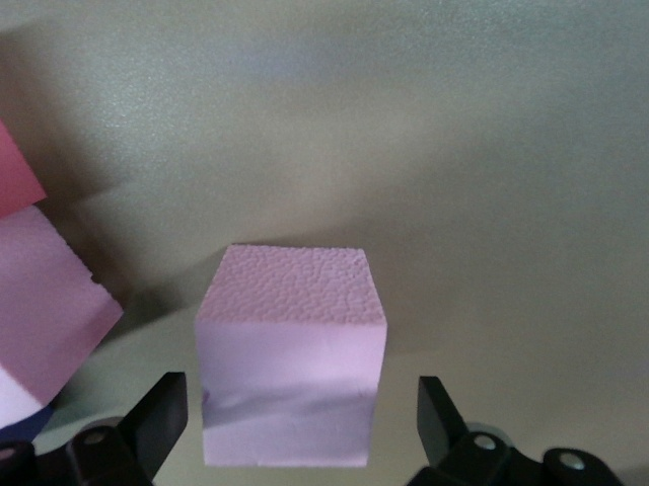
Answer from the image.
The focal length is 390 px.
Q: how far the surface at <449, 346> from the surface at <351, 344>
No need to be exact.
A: about 4 inches
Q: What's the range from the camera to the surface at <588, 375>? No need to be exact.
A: about 8 inches
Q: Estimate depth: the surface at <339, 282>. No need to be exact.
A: about 6 inches
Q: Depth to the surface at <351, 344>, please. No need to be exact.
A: about 5 inches
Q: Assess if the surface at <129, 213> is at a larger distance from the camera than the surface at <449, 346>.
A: no
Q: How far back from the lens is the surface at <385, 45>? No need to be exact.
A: about 6 inches
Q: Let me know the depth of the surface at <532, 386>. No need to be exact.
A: about 8 inches
